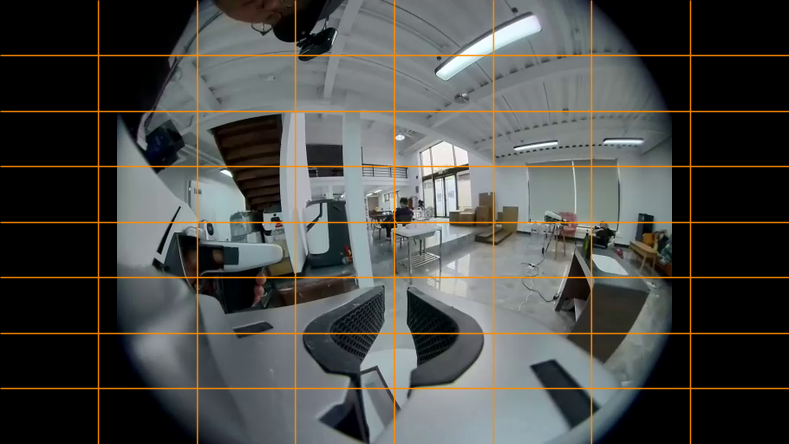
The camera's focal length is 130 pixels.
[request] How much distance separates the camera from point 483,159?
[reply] Around 3.51 m.
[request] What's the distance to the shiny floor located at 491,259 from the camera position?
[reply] 2.25 m from the camera.
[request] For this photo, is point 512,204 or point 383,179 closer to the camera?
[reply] Point 512,204, it seems.
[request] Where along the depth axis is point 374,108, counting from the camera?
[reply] About 1.58 m from the camera.
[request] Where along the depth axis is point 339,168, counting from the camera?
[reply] Approximately 6.36 m.
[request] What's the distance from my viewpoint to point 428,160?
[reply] Its depth is about 6.35 m.
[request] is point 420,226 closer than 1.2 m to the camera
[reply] no
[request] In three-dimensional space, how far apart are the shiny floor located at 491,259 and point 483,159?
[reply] That's roughly 3.25 m.
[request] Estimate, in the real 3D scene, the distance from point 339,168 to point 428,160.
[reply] The distance is about 4.74 m.
